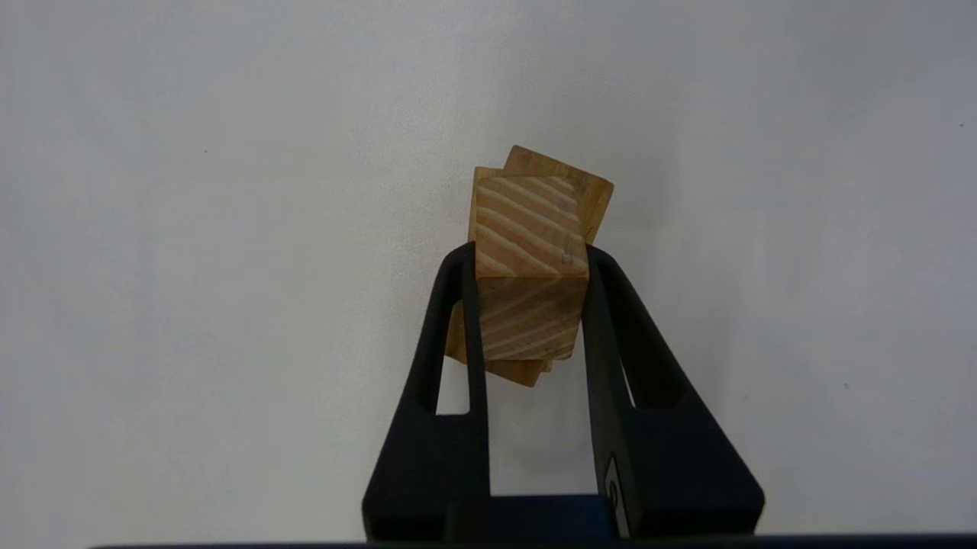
Query: In the real world, how long is the triangular block located at [531, 252]? Use a full sentence.
Result: Taking its longest dimension, the triangular block located at [531, 252] measures about 4.9 cm.
Query: Verify: width of the triangular block located at [531, 252] > 5 cm?
Result: no
Query: Camera distance of the triangular block located at [531, 252]? Use a full sentence.
Result: From where the picture was taken, the triangular block located at [531, 252] is about 11.6 cm away.
